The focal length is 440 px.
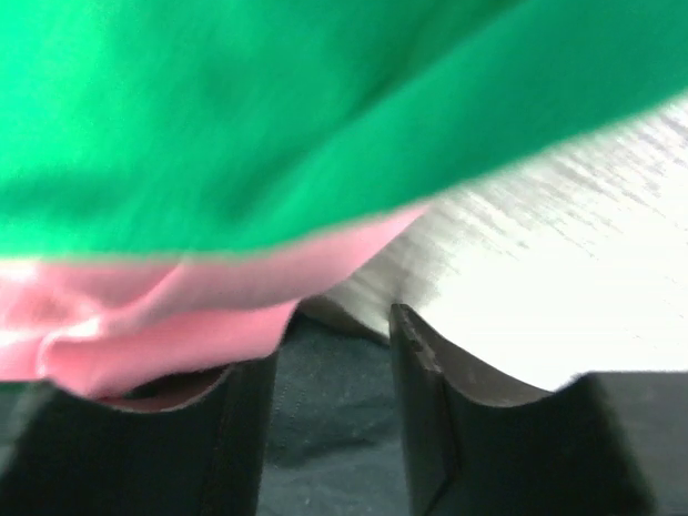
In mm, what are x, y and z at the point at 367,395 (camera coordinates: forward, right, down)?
(162, 9, 51)

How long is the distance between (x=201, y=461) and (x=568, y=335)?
13.3cm

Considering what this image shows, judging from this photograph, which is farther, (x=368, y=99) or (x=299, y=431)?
(x=299, y=431)

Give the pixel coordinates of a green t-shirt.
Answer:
(269, 103)

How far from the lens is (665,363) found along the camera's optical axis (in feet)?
0.513

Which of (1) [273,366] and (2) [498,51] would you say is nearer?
(2) [498,51]

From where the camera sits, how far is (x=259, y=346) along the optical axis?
4.59 inches

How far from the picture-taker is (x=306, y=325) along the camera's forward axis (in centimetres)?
15.3

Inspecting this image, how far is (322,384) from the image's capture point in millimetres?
162

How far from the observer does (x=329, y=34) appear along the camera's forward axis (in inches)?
4.58

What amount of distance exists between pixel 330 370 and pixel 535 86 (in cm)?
11.3

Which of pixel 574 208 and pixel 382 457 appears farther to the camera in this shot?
pixel 382 457

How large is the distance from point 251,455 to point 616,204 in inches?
5.15

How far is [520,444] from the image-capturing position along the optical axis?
0.049 m

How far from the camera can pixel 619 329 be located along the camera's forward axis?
0.152 m

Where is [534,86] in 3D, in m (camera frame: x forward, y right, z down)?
(0.121, 0.053, -0.048)

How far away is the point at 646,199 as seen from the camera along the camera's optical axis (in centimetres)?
13.6

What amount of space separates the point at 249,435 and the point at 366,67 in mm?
100
